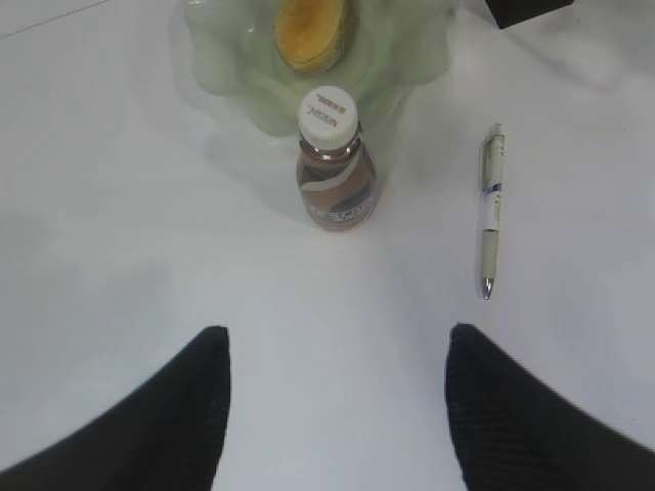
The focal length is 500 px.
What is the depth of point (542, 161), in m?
0.423
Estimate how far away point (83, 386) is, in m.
0.398
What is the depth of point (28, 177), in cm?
44.6
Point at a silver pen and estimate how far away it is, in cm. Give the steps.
Position in the image: (494, 148)
Edge pixels: (484, 298), (495, 125)
Apparent span = √((495 - 484)² + (298 - 125)²) = 173 px
Physical span ≈ 14.9 cm
Depth = focal length × physical span / apparent span = 500 × 14.9 / 173 = 43.1 cm
